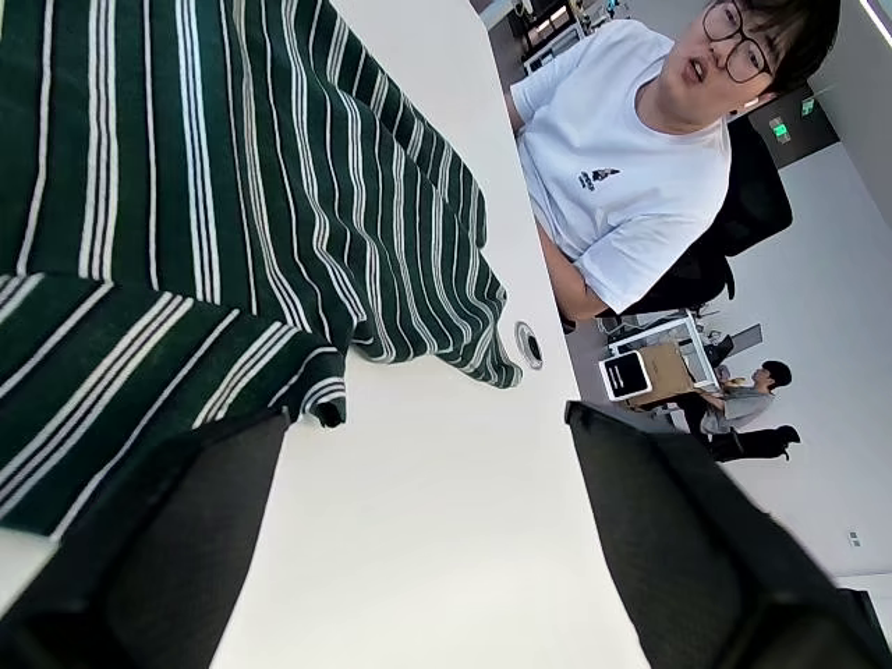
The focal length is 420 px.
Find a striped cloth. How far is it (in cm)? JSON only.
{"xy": [233, 208], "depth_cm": 18.6}
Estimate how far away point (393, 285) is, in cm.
27.1
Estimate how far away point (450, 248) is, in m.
0.35
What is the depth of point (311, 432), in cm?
18.9
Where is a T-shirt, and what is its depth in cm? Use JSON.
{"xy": [627, 194], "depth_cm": 81.2}
